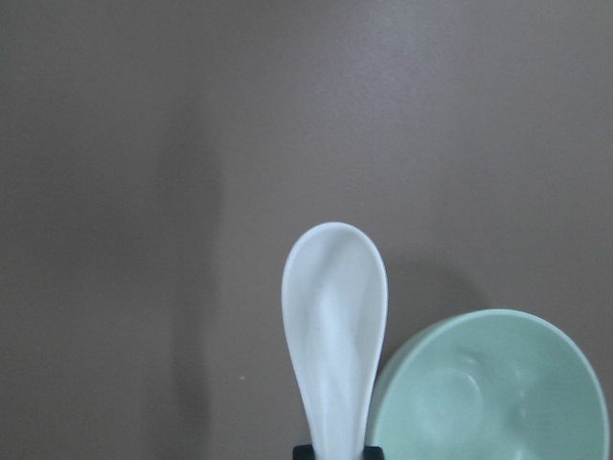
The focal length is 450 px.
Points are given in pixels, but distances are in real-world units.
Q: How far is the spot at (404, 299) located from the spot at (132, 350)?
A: 16.0 centimeters
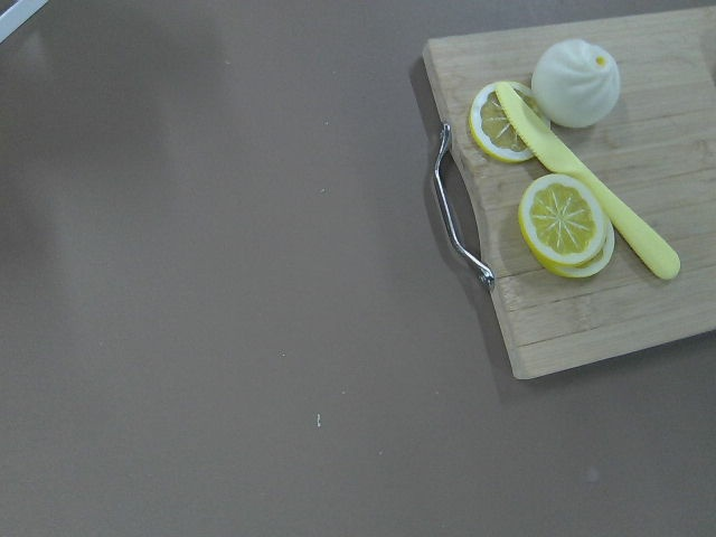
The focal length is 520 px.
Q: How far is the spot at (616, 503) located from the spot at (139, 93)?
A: 40.0 centimeters
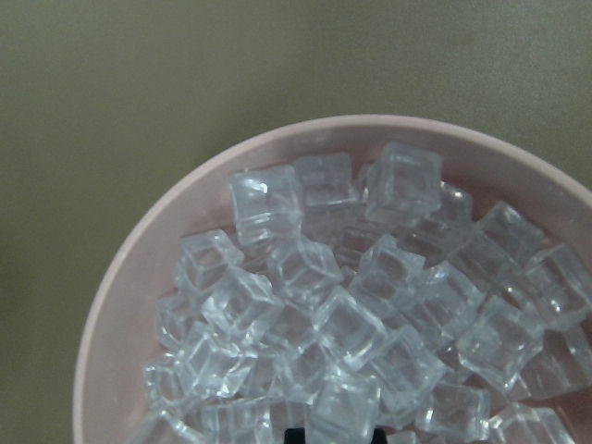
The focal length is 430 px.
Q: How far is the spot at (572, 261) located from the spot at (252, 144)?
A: 11.4 centimeters
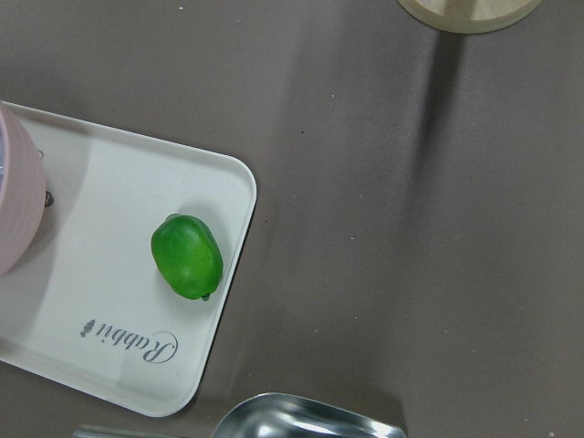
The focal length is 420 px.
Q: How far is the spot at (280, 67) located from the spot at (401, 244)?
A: 19.5 centimeters
